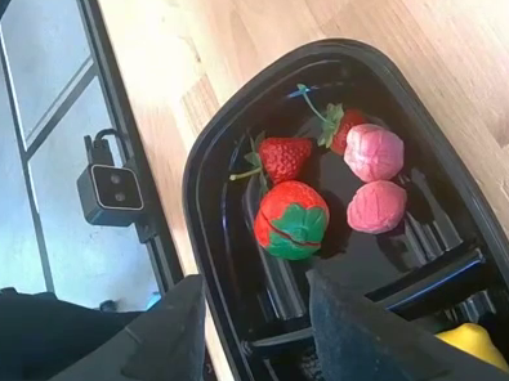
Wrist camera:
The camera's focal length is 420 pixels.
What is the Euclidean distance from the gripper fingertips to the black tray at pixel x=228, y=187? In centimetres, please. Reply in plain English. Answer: Straight-line range from the fingertips to the black tray at pixel x=228, y=187: 19 centimetres.
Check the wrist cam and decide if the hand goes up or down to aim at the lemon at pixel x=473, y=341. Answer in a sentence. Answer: Seen from the hand camera, aiming at the lemon at pixel x=473, y=341 calls for a shift down.
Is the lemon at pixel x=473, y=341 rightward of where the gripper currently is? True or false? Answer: True
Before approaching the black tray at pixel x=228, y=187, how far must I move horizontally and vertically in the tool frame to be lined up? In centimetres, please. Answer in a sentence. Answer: The sideways and vertical offset from the gripper's axis to the black tray at pixel x=228, y=187 is 1 centimetre left and 2 centimetres down.
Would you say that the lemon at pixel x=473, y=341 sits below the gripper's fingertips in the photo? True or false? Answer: True.
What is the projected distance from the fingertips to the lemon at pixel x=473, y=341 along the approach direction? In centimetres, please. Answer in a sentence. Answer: Counting only the direction the gripper points, the lemon at pixel x=473, y=341 is ahead of the jaw tips by 6 centimetres.
